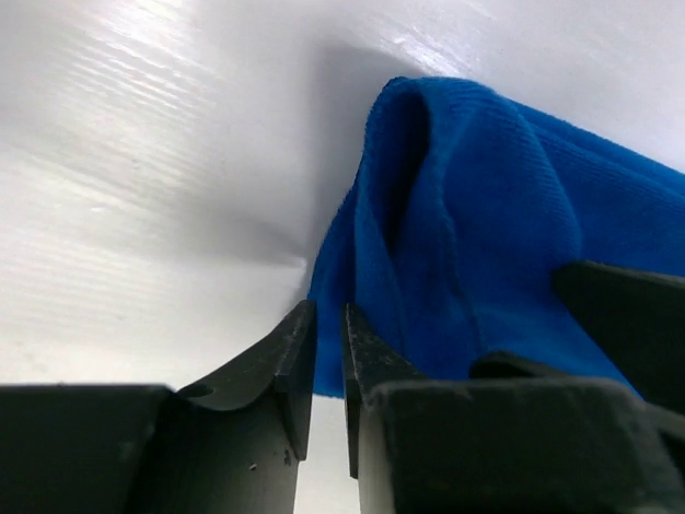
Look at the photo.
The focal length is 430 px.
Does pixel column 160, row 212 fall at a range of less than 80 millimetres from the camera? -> no
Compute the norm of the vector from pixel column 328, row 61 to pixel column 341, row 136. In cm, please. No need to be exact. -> approx 2 centimetres
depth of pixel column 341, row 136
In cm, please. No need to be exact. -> That's 14 centimetres.
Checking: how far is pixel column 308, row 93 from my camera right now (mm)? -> Looks like 135 millimetres.
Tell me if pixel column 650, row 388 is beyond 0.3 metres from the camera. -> no
